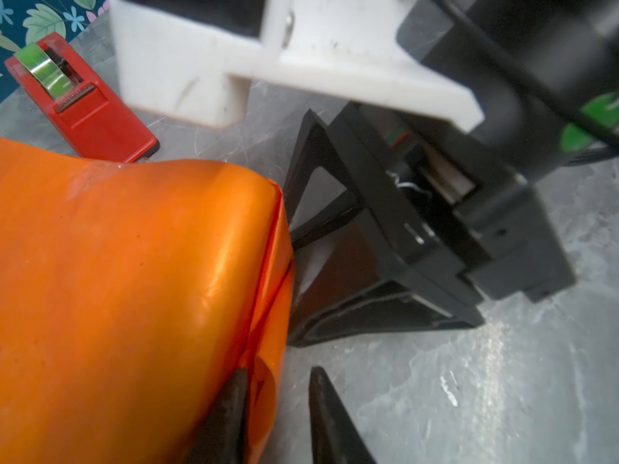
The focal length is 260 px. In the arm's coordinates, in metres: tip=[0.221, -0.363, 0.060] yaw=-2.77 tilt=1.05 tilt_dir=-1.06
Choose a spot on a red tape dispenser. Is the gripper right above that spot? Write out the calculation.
Red tape dispenser: pixel (101, 128)
Going straight down, the gripper lands at: (297, 393)
Offset right in the image ≈ -0.144 m
Offset up in the image ≈ 0.174 m
Image right, in the arm's axes = (cos(yaw), sin(yaw)) = (cos(-2.77), sin(-2.77)) = (-0.932, -0.363)
Image up, in the arm's axes = (-sin(yaw), cos(yaw)) = (0.363, -0.932)
Move = offset right × image right + offset up × image up = -0.144 × (-0.932, -0.363) + 0.174 × (0.363, -0.932) = (0.197, -0.110) m
Goal = tip + move = (0.221, -0.363) + (0.197, -0.110) = (0.418, -0.473) m
Length of the move = √(0.197² + (-0.110)²) = 0.226 m
Lined up (within 0.02 m)? 0.226 ≥ 0.02, so no
